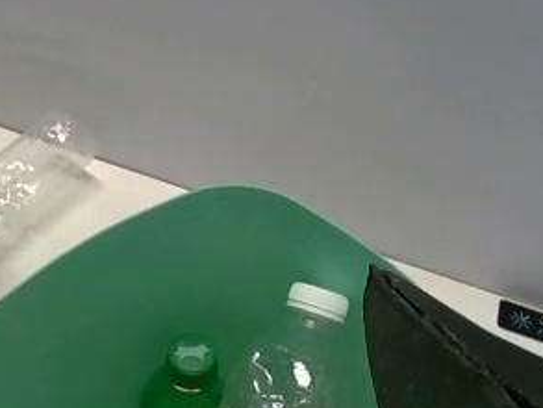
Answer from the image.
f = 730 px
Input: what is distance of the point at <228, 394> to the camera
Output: The camera is 39.0 cm from the point at <228, 394>.
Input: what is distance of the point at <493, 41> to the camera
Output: The camera is 53.7 cm from the point at <493, 41>.
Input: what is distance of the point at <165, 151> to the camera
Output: The camera is 70.4 cm from the point at <165, 151>.
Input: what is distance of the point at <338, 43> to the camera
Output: The camera is 57.3 cm from the point at <338, 43>.
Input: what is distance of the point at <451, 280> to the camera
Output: The camera is 70.4 cm from the point at <451, 280>.
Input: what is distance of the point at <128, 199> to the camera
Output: The camera is 71.1 cm from the point at <128, 199>.
